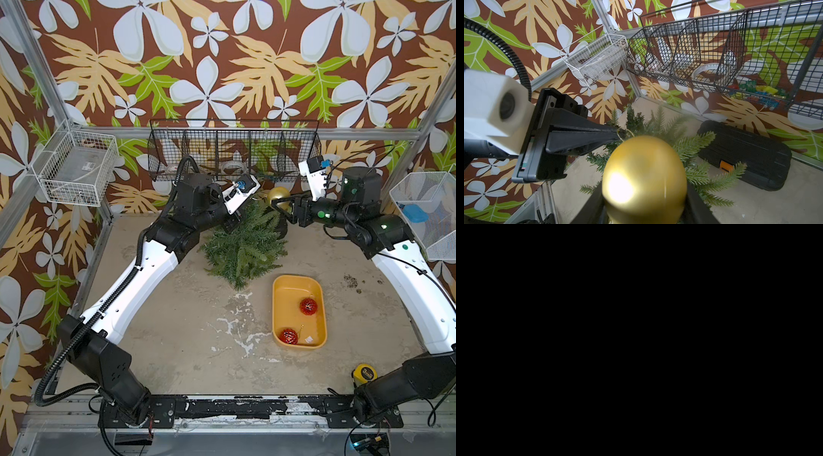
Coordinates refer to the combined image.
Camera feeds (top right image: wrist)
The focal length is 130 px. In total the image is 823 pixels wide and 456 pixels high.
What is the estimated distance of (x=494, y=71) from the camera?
1.493 ft

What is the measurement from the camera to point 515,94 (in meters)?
0.089

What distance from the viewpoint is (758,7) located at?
24.5 cm

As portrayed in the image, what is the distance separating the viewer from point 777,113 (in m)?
0.380

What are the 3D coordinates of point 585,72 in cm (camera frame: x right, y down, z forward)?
(-23.0, -14.8, 50.4)

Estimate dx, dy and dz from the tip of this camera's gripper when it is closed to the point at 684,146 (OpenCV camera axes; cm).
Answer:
(5.6, -0.6, 7.6)

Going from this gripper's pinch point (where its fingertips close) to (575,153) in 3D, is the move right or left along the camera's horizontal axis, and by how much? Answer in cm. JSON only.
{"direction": "left", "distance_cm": 8.9}

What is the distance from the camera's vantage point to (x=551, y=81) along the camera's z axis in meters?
0.578

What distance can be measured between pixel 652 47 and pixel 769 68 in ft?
1.312

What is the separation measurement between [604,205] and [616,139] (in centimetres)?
8.3

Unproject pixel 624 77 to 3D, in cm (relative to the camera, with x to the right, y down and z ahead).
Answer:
(-12.2, -21.6, 84.0)

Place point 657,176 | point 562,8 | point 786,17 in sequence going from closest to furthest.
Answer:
point 657,176 → point 786,17 → point 562,8

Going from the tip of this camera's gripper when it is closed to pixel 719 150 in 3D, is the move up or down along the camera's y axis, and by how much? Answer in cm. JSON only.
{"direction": "down", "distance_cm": 6.9}

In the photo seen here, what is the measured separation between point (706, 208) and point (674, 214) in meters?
0.017

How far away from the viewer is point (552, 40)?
1.762 feet

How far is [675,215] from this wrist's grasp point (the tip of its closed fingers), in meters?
0.033

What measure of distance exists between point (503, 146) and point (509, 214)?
872 mm

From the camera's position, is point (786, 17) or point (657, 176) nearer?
point (657, 176)

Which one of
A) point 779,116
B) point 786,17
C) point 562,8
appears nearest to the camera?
point 786,17

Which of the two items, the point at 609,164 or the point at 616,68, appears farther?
the point at 616,68

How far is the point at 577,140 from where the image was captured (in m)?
0.139

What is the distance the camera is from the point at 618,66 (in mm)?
792

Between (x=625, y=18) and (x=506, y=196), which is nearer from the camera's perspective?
(x=625, y=18)

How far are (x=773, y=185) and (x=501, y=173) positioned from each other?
99.4 cm

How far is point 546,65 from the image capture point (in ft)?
1.801

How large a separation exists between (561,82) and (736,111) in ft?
2.535

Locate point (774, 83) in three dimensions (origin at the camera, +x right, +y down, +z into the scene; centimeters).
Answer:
(35.3, -7.0, 33.7)
